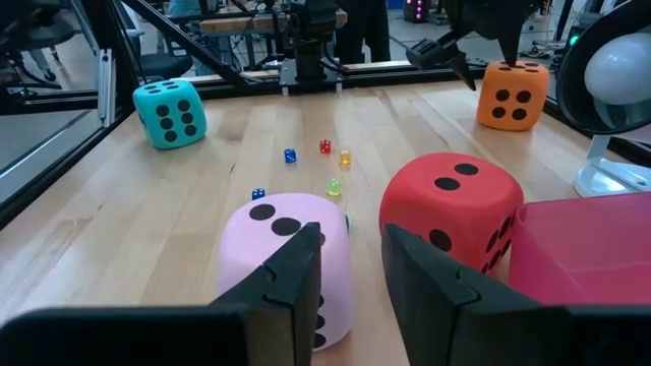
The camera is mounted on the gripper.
Measuring horizontal pixel position from the image's left edge, is the orange die at (514, 85) farther from that edge than the small red die at (323, 145)?
Answer:
yes
To centre the orange die at (514, 85) in a zoomed-in view, which direction should the image itself be dragged, left or right?
Answer:
left
